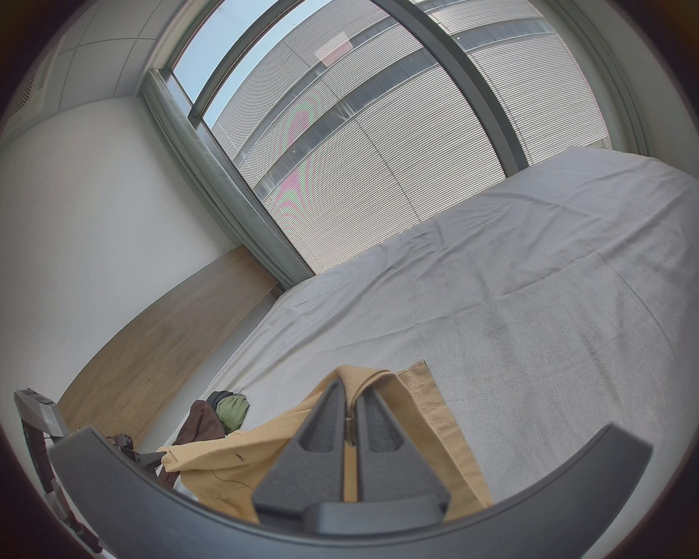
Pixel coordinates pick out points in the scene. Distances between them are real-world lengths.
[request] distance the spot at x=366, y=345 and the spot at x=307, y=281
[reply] 91.0 centimeters
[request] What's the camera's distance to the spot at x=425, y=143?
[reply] 76.1 centimeters
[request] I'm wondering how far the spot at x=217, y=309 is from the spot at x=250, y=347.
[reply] 35.2 centimeters
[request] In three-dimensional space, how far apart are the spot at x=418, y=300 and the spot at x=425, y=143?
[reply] 83.1 centimeters
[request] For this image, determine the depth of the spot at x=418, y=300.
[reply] 38.4 centimeters
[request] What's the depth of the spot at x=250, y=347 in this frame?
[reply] 78.9 centimeters
